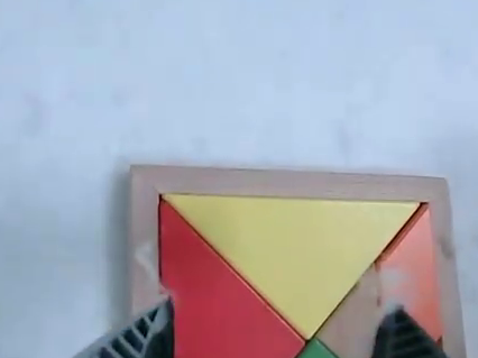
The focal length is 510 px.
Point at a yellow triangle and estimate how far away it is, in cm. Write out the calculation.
Position in the image: (303, 251)
Edges: (287, 319), (291, 199)
Size in the image = sqrt((291 - 287)^2 + (319 - 199)^2) = 120 px
Physical size: about 4.0 cm
Distance = focal length * physical size / size in the image = 510 * 4.0 / 120 = 17.0 cm
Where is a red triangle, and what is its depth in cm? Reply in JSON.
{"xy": [236, 345], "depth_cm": 15.9}
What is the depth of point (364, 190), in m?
0.177
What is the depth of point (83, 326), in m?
0.160
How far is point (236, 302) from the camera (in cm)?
16.1
